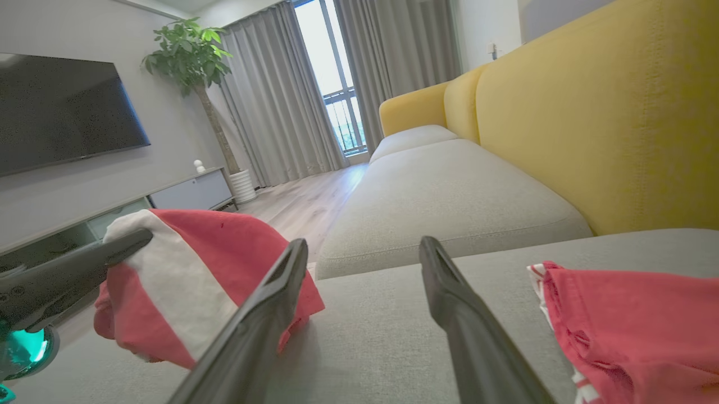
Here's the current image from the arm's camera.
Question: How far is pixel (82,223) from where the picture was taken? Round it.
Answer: 5 feet.

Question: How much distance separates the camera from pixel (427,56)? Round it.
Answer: 10 feet.

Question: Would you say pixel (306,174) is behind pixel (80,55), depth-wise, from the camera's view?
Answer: Yes.

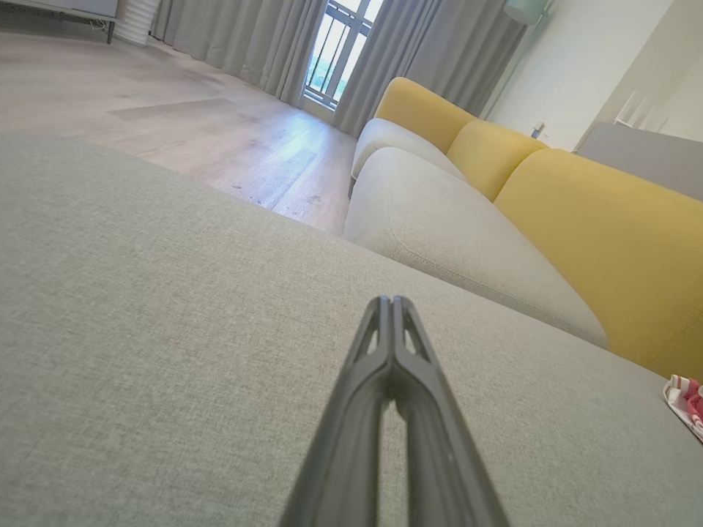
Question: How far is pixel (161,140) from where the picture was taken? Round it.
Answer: 5 feet.

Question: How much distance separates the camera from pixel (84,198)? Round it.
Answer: 1 foot.

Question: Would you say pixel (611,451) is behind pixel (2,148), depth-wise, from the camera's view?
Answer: No.

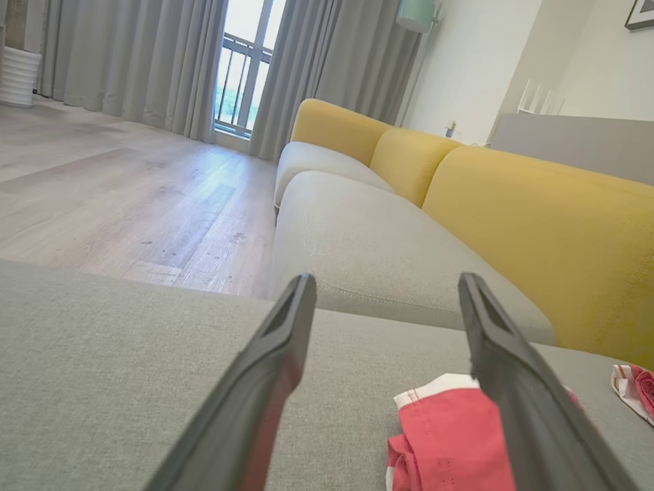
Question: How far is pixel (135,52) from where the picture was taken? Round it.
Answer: 10 feet.

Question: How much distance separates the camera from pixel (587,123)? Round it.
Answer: 4 feet.

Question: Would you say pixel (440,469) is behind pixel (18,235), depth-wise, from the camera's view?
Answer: No.

